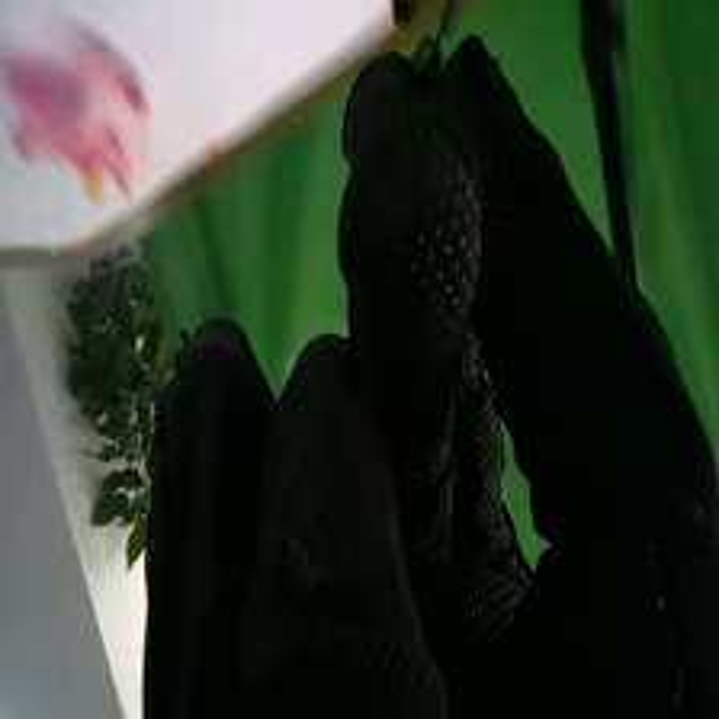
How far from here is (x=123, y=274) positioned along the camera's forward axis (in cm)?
262.6

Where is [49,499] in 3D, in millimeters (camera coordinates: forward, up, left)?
(2364, -527, 2061)

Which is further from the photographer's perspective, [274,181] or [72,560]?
[72,560]

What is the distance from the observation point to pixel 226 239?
4.361ft

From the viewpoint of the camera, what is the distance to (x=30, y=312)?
7.747ft

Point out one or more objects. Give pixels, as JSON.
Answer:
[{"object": "blurred pink flower", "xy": [78, 101]}, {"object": "thin dark stem", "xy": [444, 24]}]

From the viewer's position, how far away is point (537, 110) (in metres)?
1.082

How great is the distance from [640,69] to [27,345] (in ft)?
10.695

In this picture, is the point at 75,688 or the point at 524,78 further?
the point at 75,688

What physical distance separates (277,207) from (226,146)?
1.052m

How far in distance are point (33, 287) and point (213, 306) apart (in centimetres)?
195.5

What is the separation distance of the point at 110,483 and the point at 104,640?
2.031ft

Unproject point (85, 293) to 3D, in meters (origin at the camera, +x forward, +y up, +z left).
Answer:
(2.619, 0.259, 2.026)

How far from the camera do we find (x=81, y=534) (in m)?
2.466

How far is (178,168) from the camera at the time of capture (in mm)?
280

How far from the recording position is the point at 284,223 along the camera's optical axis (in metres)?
1.311

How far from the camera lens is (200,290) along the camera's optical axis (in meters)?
1.348
